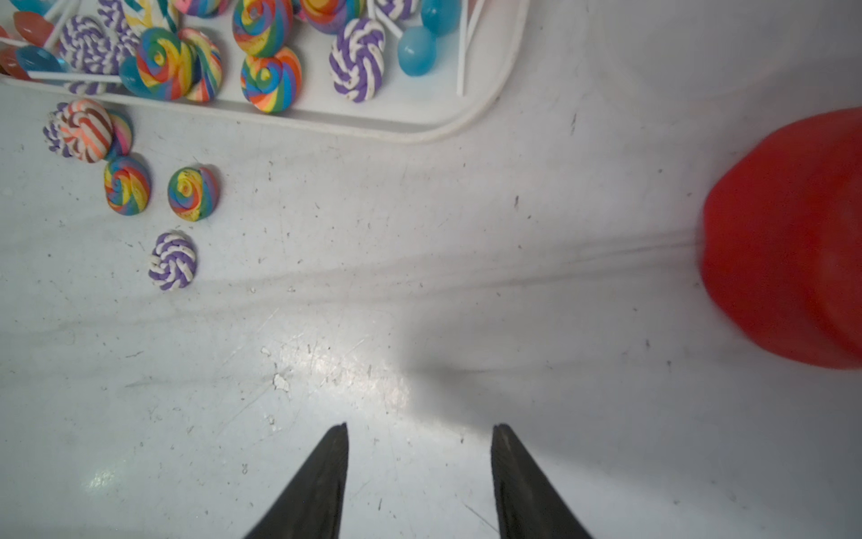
**Question:** Distance from the end of the fingers to the white tray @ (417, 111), please. Report lengths in centimetres. No need to be exact.
**Answer:** 11

